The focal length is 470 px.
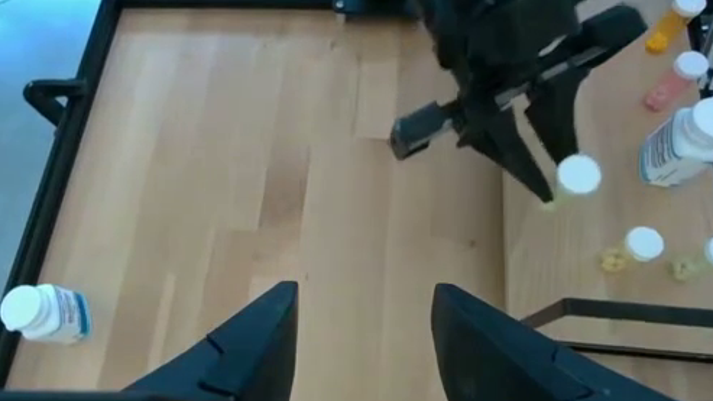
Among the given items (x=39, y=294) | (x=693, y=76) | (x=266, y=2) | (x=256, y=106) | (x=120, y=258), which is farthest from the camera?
(x=266, y=2)

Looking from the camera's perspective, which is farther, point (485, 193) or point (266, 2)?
point (266, 2)

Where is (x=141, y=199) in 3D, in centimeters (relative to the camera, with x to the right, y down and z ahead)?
(-24.9, -0.2, 52.4)

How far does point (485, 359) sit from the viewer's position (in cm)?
7.8

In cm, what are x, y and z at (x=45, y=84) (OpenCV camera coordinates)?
(-37.0, -13.8, 53.6)

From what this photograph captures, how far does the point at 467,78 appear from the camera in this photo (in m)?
0.34

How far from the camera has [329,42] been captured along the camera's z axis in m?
0.61

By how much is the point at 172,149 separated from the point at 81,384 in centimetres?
27.4

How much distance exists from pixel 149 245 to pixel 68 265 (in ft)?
0.31

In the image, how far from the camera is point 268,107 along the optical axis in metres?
0.57

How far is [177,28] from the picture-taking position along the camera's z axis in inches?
24.52

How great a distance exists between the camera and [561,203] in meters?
0.47

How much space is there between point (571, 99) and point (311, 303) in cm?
29.6

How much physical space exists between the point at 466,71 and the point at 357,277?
0.23 m

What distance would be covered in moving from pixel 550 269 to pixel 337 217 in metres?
0.22

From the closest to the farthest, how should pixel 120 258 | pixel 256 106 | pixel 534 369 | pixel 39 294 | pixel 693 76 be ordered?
pixel 534 369, pixel 39 294, pixel 693 76, pixel 120 258, pixel 256 106

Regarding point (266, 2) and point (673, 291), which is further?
point (266, 2)

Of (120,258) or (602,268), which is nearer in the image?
(602,268)

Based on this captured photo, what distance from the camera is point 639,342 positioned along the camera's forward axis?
1.353ft

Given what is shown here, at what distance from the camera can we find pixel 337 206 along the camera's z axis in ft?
1.70

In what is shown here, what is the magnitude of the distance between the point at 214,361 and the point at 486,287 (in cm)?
44.6

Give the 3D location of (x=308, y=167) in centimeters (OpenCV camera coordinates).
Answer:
(-5.5, -3.7, 53.6)

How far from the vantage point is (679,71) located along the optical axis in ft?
1.49
